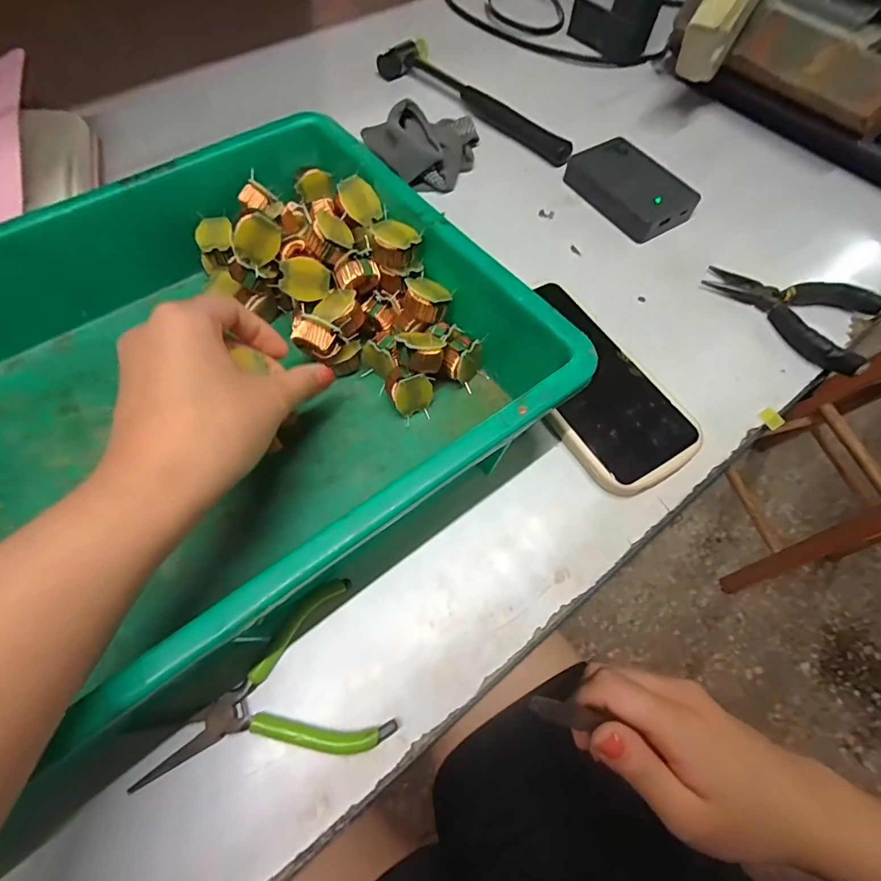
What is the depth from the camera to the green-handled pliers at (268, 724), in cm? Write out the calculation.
Opposite edges: (128, 792), (349, 583)
Physical size parallel to the image plane ~ 14.9 cm
Size in pixels = sqrt((349 - 128)**2 + (792 - 583)**2) = 304 px
Focal length ~ 450 px
Depth = focal length * physical size / size in pixels = 450 * 14.9 / 304 = 22.1 cm
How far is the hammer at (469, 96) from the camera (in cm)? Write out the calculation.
Opposite edges: (379, 54), (572, 153)
Physical size parallel to the image plane ~ 22.4 cm
Size in pixels = sqrt((572 - 379)**2 + (153 - 54)**2) = 217 px
Depth = focal length * physical size / size in pixels = 450 * 22.4 / 217 = 46.5 cm
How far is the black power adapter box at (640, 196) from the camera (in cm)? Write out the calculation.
Opposite edges: (580, 152), (678, 226)
Physical size parallel to the image plane ~ 11.1 cm
Size in pixels = sqrt((678 - 580)**2 + (226 - 152)**2) = 123 px
Depth = focal length * physical size / size in pixels = 450 * 11.1 / 123 = 40.6 cm
